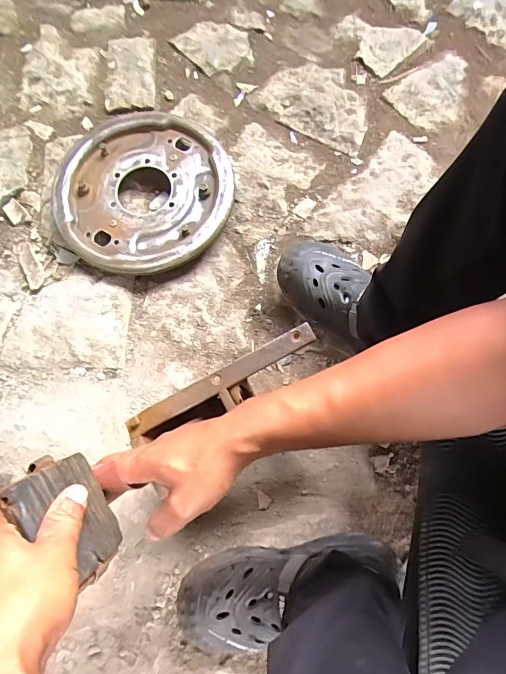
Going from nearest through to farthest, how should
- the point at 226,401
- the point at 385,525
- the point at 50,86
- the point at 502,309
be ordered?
the point at 502,309
the point at 226,401
the point at 385,525
the point at 50,86

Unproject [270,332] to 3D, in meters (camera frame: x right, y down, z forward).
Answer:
(0.028, -0.008, 0.649)

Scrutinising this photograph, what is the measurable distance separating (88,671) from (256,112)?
0.91 meters

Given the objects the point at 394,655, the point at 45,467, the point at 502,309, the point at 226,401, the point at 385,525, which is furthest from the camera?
the point at 385,525

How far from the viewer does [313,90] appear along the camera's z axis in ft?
2.43

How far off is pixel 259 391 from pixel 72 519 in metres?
0.37

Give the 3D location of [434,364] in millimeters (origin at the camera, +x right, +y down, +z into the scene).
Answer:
(123, 19, 274)

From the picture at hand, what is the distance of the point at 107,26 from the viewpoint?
0.80 meters

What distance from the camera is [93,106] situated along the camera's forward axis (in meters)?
0.76

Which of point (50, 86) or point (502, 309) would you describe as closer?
point (502, 309)

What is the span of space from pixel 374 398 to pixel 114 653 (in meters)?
0.53

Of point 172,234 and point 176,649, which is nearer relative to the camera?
point 176,649

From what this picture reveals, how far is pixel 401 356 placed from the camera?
0.936ft

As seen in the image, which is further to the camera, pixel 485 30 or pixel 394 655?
pixel 485 30

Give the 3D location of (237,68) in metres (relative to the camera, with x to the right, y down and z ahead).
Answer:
(-0.030, -0.516, 0.779)

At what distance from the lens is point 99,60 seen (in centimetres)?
77.2

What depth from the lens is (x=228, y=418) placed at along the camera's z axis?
1.065 ft

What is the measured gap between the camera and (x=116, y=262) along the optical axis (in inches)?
25.16

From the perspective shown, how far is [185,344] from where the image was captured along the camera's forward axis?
645mm

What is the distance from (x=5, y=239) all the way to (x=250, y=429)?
64.2 centimetres

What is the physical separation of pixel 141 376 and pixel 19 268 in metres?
0.28

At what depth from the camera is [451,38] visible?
2.516 ft

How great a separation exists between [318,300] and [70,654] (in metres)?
0.58
